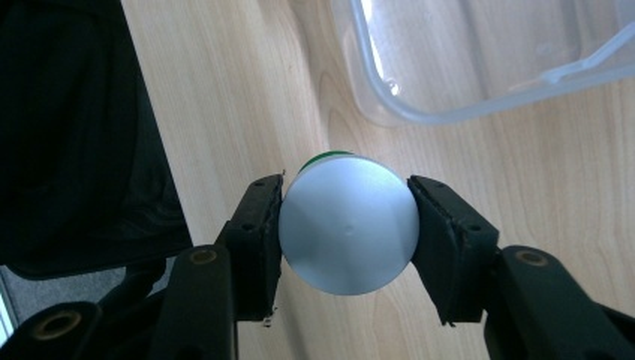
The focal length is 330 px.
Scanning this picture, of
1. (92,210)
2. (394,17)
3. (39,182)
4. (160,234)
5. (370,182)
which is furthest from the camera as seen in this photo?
(160,234)

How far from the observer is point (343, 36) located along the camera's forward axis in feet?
0.797

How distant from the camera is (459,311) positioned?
0.076 metres

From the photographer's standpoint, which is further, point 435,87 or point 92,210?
point 92,210

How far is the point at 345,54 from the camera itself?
0.244 m

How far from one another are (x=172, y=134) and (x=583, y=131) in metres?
0.317

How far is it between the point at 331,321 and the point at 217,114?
187 mm

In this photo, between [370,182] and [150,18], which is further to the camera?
[150,18]

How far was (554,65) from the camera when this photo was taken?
24.4 centimetres

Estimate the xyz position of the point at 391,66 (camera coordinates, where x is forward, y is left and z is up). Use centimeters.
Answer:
(24.5, -5.7, 8.6)

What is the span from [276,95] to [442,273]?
0.655ft

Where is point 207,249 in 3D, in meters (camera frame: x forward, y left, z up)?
(0.073, 0.024, -0.015)

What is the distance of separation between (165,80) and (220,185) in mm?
90

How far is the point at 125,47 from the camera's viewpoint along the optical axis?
305 millimetres

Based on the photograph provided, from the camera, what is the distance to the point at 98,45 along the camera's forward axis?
0.953ft

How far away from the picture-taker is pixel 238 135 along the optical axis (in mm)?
250

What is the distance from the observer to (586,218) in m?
0.255
